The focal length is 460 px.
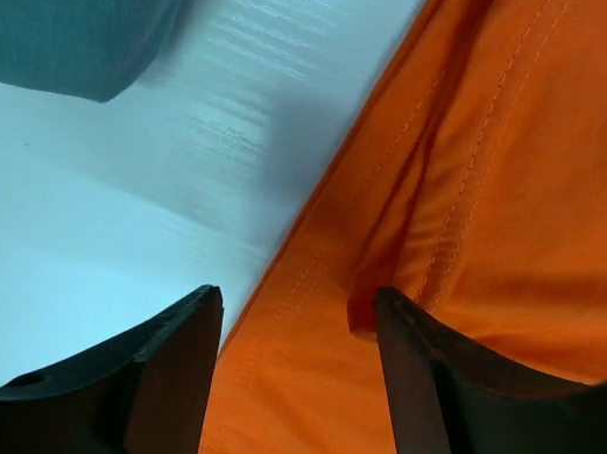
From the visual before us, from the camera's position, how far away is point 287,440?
0.223m

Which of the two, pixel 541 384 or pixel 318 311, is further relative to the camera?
pixel 318 311

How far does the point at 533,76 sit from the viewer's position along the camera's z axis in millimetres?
124

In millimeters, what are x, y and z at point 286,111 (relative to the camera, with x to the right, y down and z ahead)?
(-5, -36, 143)

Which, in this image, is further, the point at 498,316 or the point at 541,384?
the point at 498,316

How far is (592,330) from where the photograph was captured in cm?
15.8

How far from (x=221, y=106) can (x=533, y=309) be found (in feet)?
0.420

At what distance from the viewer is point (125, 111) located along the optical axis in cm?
15.2

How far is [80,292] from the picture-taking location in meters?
0.197

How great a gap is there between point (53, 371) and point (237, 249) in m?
0.097

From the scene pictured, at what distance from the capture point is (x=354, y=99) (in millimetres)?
138

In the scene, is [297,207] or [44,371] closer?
[44,371]

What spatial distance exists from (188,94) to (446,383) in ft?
0.380

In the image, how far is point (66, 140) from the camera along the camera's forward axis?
0.528ft

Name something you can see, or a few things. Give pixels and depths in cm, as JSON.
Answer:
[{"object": "bare white tabletop", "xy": [112, 214], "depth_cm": 17.4}, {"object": "orange t-shirt", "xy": [519, 192], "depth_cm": 14.1}]

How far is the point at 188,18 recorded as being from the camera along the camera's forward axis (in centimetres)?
13.4

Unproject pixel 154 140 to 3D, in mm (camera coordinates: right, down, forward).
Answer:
(-50, -29, 156)

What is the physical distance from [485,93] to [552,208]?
1.72 inches
